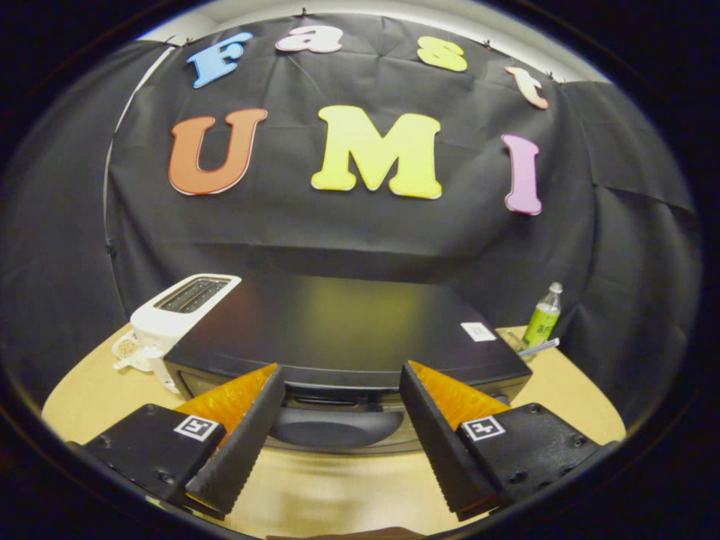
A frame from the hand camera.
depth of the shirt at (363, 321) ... not visible
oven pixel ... (340, 330)
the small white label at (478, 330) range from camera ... 0.236 meters
